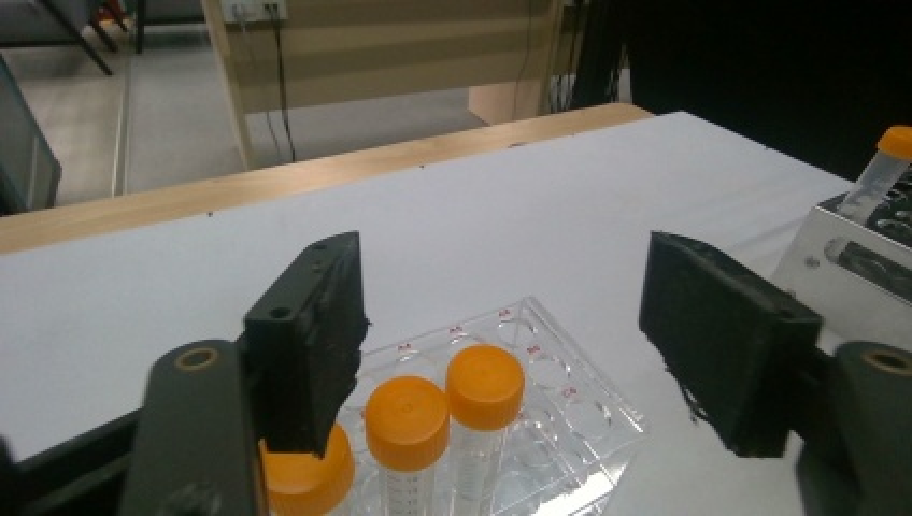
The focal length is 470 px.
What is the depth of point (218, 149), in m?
2.040
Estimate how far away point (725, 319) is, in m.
0.076
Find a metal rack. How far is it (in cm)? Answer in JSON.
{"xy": [861, 259], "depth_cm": 28.7}
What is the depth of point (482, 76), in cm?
172.1
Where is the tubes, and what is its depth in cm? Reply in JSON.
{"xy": [405, 416], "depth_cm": 11.2}
